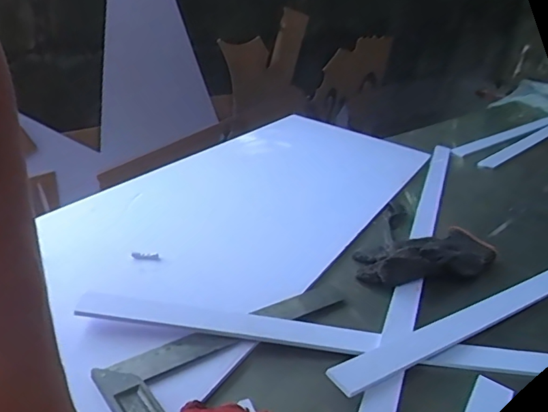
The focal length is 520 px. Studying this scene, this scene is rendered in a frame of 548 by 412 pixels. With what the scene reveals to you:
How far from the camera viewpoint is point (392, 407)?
1.321 ft

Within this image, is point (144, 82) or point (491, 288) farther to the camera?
point (144, 82)

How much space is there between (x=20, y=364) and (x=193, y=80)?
121.0cm

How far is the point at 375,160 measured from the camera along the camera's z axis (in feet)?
2.999

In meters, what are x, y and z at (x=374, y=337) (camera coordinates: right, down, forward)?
(0.087, 0.115, 0.450)

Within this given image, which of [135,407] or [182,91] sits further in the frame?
[182,91]

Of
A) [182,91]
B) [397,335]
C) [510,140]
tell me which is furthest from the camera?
[182,91]

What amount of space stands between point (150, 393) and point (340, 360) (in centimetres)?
15.1

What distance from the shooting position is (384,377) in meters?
0.403

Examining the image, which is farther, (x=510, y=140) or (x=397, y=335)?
(x=510, y=140)

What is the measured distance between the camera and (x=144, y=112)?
1.486 m

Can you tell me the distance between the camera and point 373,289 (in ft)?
1.742

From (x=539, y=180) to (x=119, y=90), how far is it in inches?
44.62

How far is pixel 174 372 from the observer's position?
38.6 centimetres

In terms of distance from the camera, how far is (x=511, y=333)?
48.9 centimetres

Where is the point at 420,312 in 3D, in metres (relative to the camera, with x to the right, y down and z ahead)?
(0.137, 0.099, 0.486)

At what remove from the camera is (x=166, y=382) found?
37.7cm

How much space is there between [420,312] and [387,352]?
0.075 meters

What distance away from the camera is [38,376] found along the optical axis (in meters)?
0.217

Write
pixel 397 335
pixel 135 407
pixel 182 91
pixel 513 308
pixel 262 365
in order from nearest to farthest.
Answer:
1. pixel 135 407
2. pixel 262 365
3. pixel 397 335
4. pixel 513 308
5. pixel 182 91

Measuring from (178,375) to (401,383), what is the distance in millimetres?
178

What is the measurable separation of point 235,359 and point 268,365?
0.026m

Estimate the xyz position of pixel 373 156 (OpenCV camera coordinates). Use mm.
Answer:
(176, -87, 915)
